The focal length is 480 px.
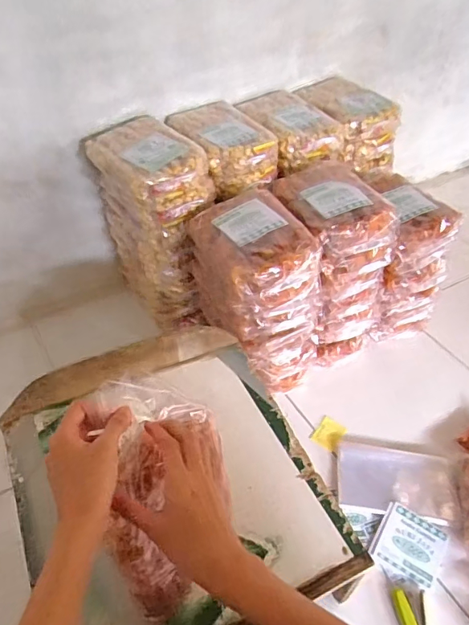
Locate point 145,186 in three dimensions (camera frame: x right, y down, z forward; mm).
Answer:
(-151, -214, 815)

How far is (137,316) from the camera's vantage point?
44.79 inches

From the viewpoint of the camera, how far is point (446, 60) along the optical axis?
1.39 m

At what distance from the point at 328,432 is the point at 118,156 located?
0.64m

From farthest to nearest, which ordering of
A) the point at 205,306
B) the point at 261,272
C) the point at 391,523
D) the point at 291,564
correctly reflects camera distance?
the point at 205,306, the point at 391,523, the point at 261,272, the point at 291,564

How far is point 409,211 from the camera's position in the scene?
3.032 ft

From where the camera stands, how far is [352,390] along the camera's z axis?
1250mm

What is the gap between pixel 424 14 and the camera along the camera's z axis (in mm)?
1259

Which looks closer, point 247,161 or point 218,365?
point 218,365

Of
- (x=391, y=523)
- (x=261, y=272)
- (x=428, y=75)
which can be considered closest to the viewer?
(x=261, y=272)

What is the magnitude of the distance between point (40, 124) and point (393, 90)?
0.97 meters

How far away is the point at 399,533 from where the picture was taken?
79.6 cm

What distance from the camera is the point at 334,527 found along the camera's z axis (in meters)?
0.64

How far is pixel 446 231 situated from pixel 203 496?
0.73 m

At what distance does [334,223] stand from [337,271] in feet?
0.30

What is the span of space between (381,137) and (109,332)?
75.9 cm

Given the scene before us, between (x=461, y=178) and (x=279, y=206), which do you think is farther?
(x=461, y=178)

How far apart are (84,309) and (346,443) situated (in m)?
0.65

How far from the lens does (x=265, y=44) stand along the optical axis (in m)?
1.09

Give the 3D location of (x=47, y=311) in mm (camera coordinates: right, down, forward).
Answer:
(-421, -3, 1080)

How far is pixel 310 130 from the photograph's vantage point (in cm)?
97.3

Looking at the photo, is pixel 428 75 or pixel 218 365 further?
pixel 428 75

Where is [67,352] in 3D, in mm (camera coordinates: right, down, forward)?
(-382, 91, 1093)
